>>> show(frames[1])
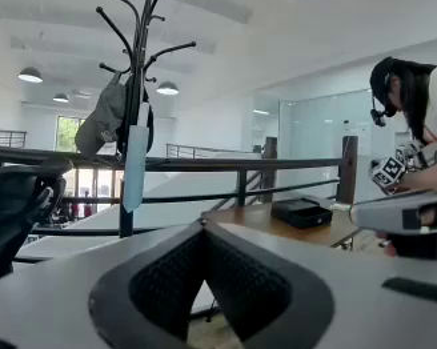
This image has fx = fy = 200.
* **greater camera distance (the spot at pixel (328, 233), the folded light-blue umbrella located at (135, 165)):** spot at pixel (328, 233)
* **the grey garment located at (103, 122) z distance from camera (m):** 0.6
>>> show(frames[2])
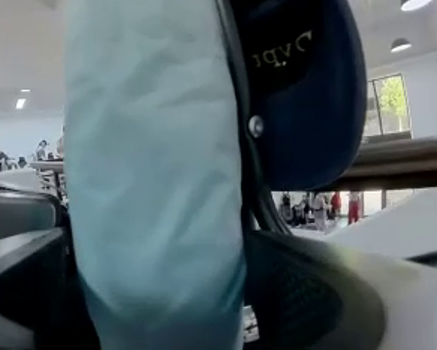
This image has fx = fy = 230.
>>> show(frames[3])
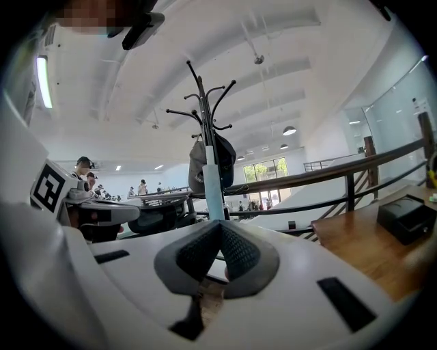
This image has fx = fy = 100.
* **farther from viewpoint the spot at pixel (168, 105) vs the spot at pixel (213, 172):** spot at pixel (168, 105)
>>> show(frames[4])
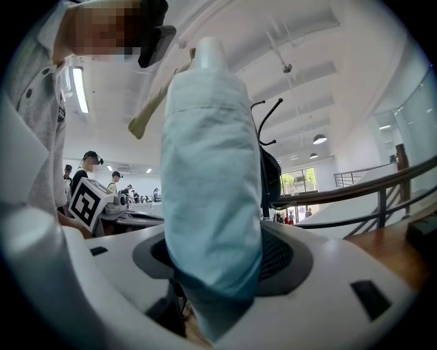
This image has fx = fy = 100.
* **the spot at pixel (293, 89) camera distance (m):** 2.2
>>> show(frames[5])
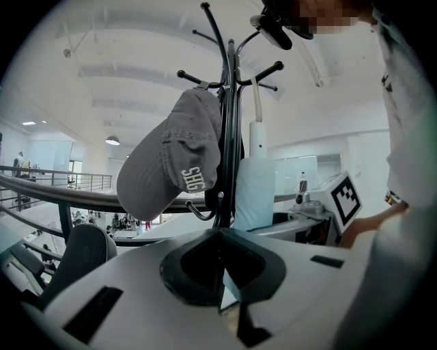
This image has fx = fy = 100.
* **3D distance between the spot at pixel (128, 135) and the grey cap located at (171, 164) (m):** 5.7
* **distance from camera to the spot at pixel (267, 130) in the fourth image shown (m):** 4.3
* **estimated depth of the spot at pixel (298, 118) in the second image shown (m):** 0.1
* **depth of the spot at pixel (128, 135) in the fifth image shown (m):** 3.6
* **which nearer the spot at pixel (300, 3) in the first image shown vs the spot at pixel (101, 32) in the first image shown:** spot at pixel (300, 3) in the first image shown
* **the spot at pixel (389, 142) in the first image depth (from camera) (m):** 3.4
